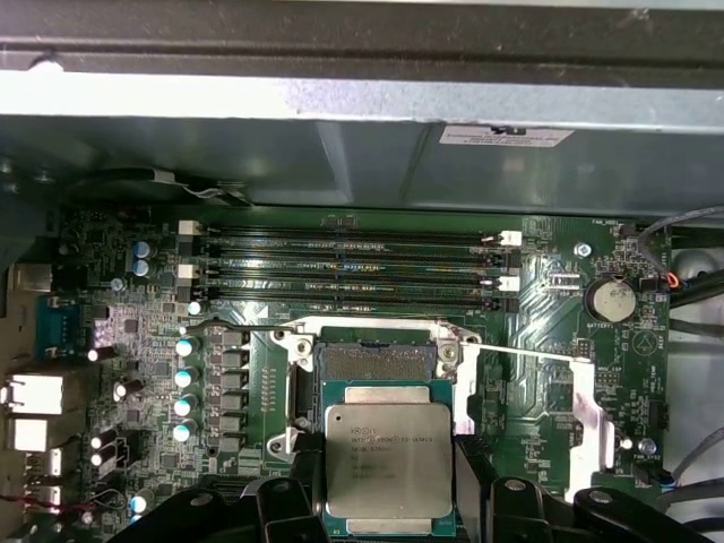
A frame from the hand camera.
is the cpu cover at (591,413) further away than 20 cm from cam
No.
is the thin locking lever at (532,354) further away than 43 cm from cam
No.
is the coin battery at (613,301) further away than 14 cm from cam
Yes.
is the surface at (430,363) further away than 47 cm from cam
No.
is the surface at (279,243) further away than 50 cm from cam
No.
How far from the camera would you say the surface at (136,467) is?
Estimated at 22.2 cm.
